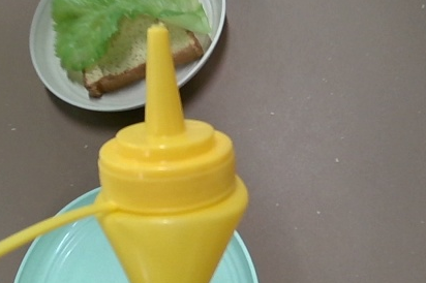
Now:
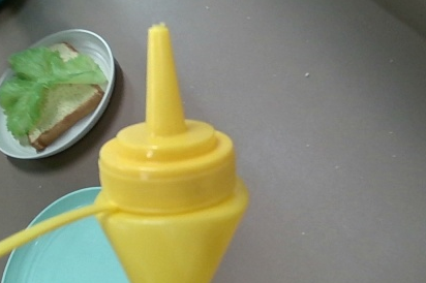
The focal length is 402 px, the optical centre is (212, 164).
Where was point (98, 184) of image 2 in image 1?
hidden
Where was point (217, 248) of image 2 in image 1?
moved
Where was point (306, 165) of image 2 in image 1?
out of view
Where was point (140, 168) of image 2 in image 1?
moved
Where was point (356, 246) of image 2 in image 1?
out of view
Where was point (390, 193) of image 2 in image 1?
out of view
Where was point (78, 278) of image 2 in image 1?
out of view
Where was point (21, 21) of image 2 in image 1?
out of view
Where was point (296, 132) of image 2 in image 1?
out of view
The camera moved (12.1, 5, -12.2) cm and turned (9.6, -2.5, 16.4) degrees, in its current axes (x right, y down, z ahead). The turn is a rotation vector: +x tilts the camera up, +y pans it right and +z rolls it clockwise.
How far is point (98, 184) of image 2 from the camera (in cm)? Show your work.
Same point in image 1: hidden, so can't triangulate
Depth by eye ≈ 46.9 cm
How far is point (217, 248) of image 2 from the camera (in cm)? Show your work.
Same point in image 1: it moved, so can't triangulate
Depth by eye ≈ 11.3 cm
